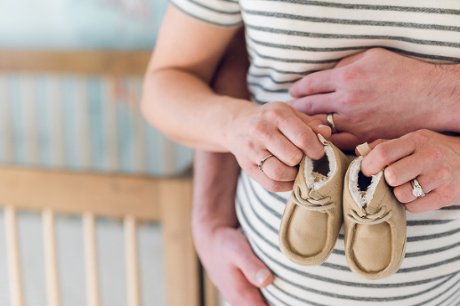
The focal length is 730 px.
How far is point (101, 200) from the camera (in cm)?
102.3
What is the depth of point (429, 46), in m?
0.743
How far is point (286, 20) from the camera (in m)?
0.737
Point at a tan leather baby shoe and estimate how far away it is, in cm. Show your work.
Pixel: (314, 208)
Opposite edges: (300, 263), (331, 143)
Apparent span = √((331 − 300)² + (263 − 143)²) = 124 px
Actual span ≈ 11.3 cm
Depth = focal length × actual span ÷ apparent span = 730 × 11.3 ÷ 124 = 66.5 cm
